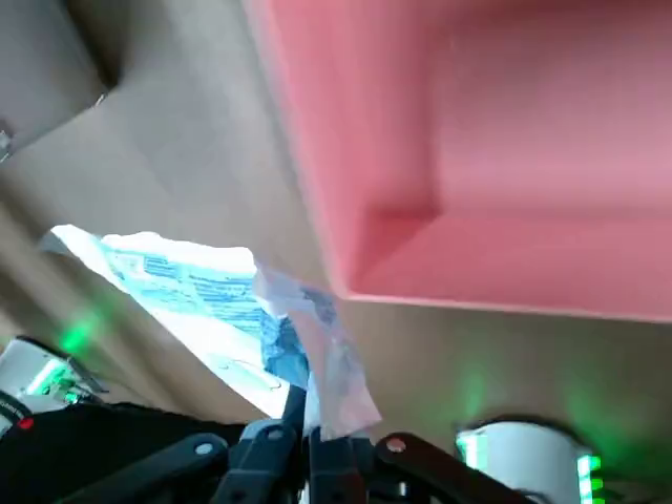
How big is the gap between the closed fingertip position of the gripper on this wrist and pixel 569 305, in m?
0.207

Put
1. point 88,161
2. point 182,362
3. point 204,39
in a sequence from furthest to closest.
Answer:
1. point 182,362
2. point 88,161
3. point 204,39

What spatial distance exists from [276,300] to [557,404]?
53.0 centimetres

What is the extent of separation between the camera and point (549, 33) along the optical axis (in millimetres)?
251

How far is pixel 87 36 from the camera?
1.141ft

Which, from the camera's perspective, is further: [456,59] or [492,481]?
[456,59]

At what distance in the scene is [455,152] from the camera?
0.323 metres

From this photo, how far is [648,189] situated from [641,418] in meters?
0.347

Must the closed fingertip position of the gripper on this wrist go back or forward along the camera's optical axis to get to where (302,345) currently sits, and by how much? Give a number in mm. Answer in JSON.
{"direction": "back", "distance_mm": 29}

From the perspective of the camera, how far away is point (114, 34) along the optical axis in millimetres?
341

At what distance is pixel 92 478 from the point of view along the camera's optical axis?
2.907 ft

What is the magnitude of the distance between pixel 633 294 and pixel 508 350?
0.740ft

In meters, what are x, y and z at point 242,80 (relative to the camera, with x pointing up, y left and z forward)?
(0.145, 0.080, 0.338)

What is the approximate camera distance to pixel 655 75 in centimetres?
25.1

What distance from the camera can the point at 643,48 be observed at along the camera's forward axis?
9.58 inches

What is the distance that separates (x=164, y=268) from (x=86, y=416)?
1076 mm

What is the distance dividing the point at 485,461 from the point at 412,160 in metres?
0.478

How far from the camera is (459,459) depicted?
2.287 feet

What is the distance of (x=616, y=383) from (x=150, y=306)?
52.0cm

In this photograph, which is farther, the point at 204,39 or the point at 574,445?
the point at 574,445

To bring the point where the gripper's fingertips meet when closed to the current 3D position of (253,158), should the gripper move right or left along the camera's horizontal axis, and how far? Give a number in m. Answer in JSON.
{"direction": "left", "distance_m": 0.072}

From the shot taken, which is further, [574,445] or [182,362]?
[182,362]

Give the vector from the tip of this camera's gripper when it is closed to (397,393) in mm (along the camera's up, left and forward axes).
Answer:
(-160, -101, 468)

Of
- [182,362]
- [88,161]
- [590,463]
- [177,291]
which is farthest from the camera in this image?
[182,362]

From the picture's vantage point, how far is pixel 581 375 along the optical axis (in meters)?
0.475

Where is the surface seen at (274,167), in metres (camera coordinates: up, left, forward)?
(0.083, 0.060, 0.391)

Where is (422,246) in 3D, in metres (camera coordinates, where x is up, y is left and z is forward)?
(0.006, -0.072, 0.345)
